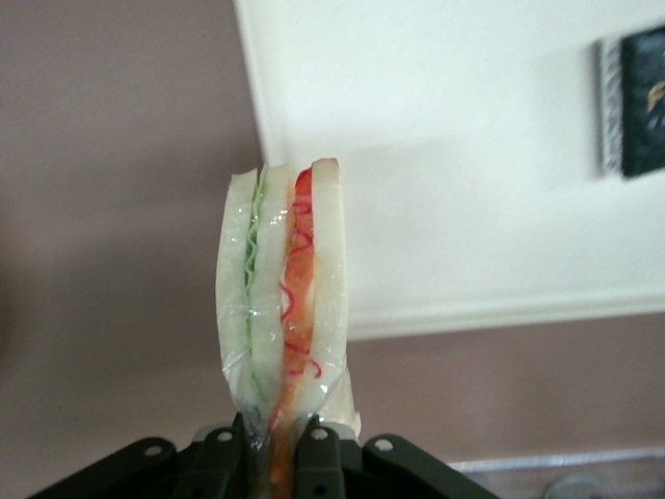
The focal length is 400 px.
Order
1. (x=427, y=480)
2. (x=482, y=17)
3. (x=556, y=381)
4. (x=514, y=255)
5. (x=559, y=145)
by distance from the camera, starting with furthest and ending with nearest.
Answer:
(x=556, y=381) → (x=514, y=255) → (x=559, y=145) → (x=482, y=17) → (x=427, y=480)

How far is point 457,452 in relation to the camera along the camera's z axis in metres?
0.342

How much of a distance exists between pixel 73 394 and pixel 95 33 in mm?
268

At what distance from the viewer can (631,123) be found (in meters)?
0.226

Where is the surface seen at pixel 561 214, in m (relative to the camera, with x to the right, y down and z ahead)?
(0.145, -0.026, 0.257)

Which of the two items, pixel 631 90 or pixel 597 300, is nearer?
pixel 631 90

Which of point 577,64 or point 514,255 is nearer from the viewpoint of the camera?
point 577,64

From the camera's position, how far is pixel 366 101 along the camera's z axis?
23.3 centimetres

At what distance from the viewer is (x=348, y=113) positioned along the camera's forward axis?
0.773 feet

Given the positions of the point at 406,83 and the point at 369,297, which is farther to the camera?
the point at 369,297

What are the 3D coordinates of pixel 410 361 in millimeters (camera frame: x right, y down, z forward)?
(57, 81, 306)

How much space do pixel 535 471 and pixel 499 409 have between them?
0.080 meters

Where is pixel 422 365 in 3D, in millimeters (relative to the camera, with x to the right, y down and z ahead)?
(67, 84, 307)

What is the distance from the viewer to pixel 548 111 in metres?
0.234

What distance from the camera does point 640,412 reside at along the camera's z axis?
1.051 feet

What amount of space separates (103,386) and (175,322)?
0.296 feet

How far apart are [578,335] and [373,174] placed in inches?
7.66

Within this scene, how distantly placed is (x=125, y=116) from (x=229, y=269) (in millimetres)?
162

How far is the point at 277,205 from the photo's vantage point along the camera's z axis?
143mm

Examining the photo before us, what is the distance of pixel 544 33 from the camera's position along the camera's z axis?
8.61 inches

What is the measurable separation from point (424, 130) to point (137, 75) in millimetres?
170

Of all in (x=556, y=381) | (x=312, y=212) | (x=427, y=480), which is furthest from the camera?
(x=556, y=381)

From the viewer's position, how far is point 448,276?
0.275 meters
